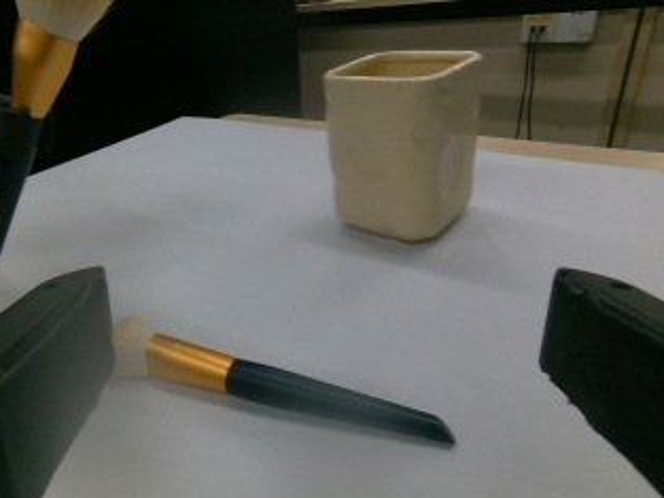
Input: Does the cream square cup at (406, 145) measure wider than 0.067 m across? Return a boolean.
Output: true
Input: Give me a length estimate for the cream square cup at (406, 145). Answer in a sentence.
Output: It's 0.136 m long.
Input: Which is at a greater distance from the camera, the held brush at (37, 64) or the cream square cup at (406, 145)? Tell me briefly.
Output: The cream square cup.
